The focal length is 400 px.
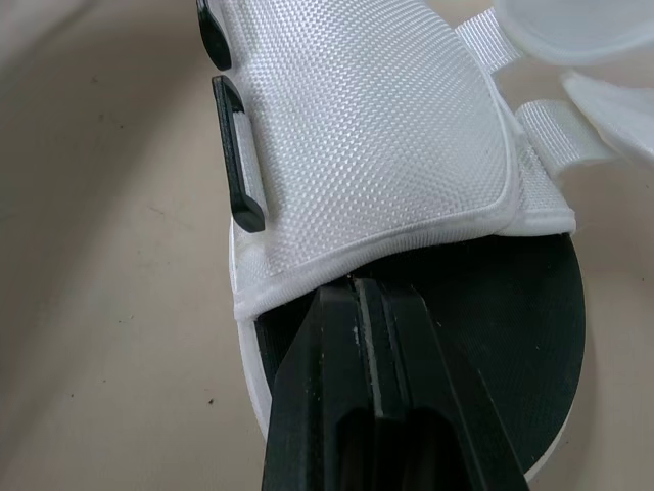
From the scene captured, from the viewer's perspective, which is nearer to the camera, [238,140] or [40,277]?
[238,140]

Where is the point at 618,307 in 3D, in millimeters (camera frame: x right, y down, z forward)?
(97, 20, 131)

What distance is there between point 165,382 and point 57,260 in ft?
0.18

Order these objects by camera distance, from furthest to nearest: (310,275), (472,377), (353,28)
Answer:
(353,28) → (310,275) → (472,377)

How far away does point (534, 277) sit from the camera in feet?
0.38

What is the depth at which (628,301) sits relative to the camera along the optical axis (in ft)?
0.44

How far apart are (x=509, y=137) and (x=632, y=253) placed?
3.11 inches

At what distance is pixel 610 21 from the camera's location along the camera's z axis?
0.366ft

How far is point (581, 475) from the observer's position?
101 millimetres

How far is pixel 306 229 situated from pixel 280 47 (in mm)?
55

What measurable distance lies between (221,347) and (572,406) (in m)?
0.10

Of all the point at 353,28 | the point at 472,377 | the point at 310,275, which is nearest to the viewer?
the point at 472,377

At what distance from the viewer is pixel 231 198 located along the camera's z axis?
0.273 ft

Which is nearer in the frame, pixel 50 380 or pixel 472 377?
pixel 472 377

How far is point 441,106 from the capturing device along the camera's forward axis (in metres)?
0.10

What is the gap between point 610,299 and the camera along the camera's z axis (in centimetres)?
13.3

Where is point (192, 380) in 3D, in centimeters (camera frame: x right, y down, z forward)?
(-3.7, 3.6, 10.8)

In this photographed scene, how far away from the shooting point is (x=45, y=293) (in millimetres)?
119

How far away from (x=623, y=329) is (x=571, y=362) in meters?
0.03

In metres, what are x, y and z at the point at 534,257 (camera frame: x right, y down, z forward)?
(0.062, 0.003, 0.119)

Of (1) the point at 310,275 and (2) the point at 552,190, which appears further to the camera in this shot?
(2) the point at 552,190

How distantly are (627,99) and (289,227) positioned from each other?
0.10 m

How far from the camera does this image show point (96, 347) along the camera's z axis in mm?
111
